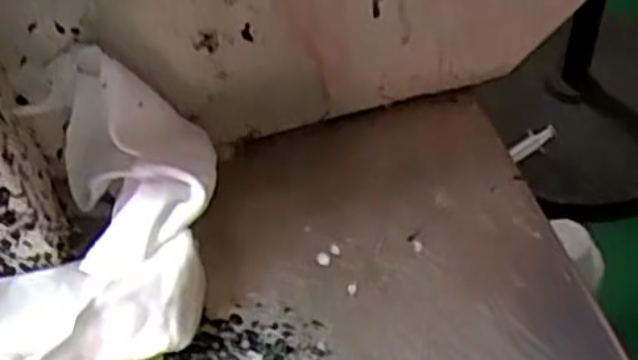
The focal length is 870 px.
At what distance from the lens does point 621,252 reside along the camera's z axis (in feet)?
3.753

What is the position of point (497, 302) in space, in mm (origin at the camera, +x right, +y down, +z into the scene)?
(55, 37, 264)

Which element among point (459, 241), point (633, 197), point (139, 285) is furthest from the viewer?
point (633, 197)

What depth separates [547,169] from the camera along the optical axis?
1191 mm

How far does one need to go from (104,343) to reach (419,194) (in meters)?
0.114

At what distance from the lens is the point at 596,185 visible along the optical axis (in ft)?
4.015

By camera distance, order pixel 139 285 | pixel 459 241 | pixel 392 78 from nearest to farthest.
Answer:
pixel 139 285 → pixel 459 241 → pixel 392 78

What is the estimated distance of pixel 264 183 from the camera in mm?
299

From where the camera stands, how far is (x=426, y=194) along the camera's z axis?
0.294 m

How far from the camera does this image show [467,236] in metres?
0.280

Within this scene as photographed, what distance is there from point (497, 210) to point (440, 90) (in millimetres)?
57

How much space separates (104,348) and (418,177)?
0.120 m

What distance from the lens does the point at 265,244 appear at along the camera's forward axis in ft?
0.930

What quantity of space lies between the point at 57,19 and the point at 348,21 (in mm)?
91

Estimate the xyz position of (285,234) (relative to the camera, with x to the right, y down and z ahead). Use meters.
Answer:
(-0.011, 0.018, 0.286)

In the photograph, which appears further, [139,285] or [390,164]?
[390,164]

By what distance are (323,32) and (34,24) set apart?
0.294ft

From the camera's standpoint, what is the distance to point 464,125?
1.027 ft

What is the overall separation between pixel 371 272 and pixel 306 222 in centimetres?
3.0

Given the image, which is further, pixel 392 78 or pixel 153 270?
pixel 392 78

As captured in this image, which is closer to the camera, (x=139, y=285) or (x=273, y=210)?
(x=139, y=285)

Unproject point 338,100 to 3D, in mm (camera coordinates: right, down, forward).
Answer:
(7, -28, 309)

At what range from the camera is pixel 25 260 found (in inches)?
10.36
